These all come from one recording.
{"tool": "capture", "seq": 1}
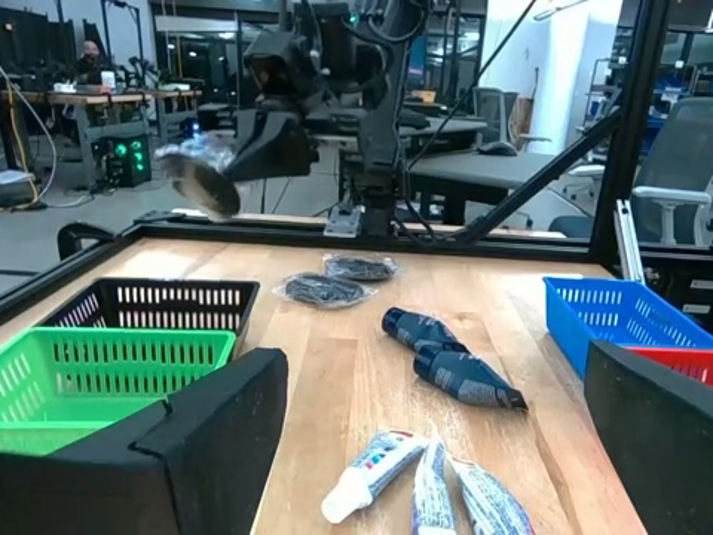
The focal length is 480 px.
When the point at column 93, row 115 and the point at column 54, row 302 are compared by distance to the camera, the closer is the point at column 54, row 302.
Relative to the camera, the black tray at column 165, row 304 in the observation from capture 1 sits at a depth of 0.472 m.
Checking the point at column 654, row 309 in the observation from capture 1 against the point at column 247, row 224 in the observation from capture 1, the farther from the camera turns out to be the point at column 247, row 224 in the observation from capture 1.
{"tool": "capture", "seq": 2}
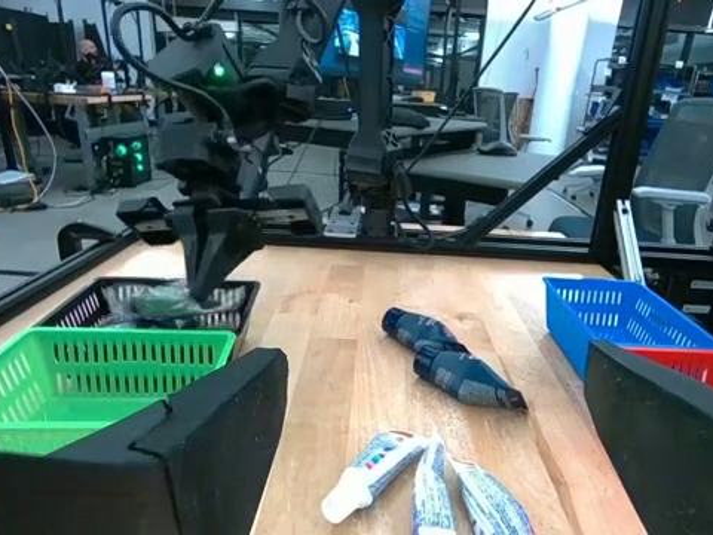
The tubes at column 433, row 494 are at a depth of 0.273 m.
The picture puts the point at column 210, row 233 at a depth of 0.417 m.
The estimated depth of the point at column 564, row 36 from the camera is 3.493 m.
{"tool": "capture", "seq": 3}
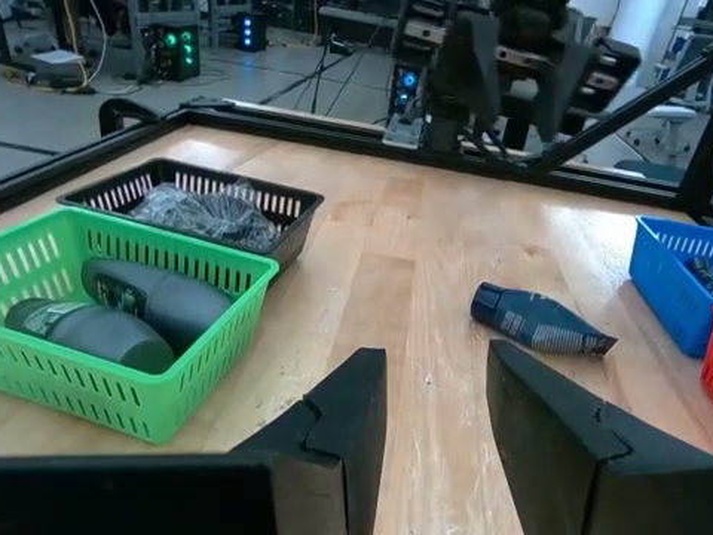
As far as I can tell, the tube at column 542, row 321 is 0.326 m from the camera.
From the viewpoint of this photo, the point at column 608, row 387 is 0.306 m away.
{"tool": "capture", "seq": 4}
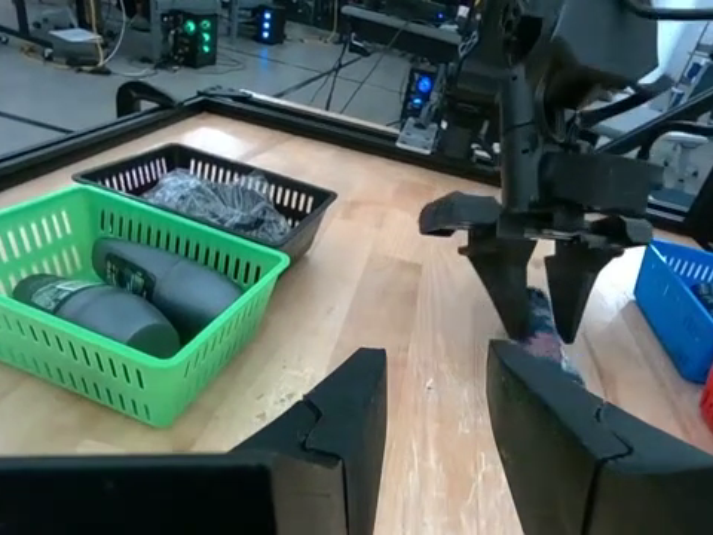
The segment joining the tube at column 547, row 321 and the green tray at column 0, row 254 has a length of 0.342 m.
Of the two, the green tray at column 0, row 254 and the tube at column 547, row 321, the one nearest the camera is the green tray.
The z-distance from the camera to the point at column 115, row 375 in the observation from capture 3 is 0.206 m.
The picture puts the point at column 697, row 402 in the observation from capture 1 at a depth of 0.070 m.
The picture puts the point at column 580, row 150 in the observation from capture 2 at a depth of 0.680 m.
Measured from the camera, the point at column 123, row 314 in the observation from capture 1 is 0.473 m away.
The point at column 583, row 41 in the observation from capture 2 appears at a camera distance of 3.455 m.
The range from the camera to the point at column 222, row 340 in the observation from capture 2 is 0.362 m.
